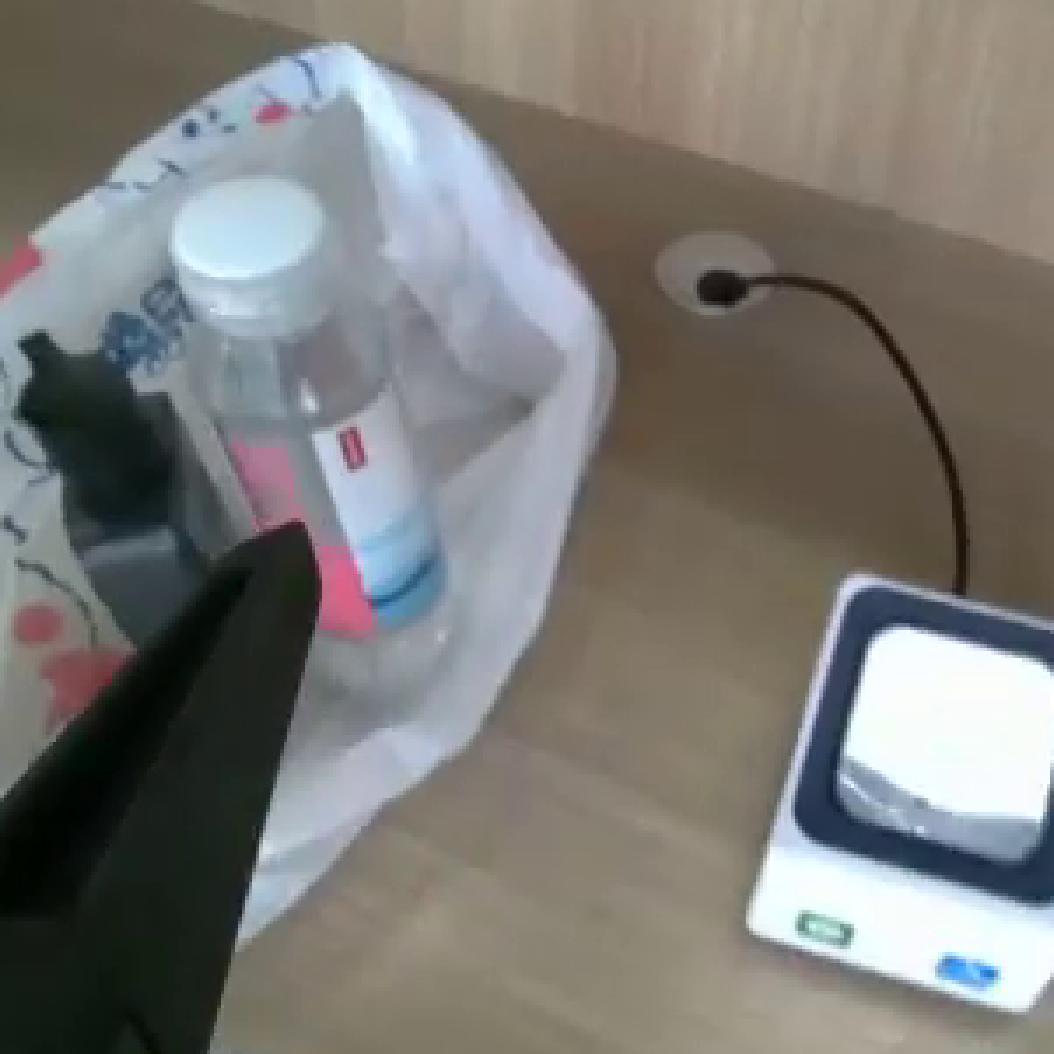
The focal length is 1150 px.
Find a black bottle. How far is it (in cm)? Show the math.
Pixel: (106, 428)
Endpoints: (64, 499), (187, 448)
Apparent size = √((187 − 64)² + (499 − 448)²) = 133 px
Physical size ≈ 4.0 cm
Depth = focal length × physical size ÷ apparent size = 1150 × 4.0 ÷ 133 = 34.6 cm
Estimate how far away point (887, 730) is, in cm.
36.5
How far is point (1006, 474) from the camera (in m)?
0.51
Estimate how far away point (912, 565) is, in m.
0.48
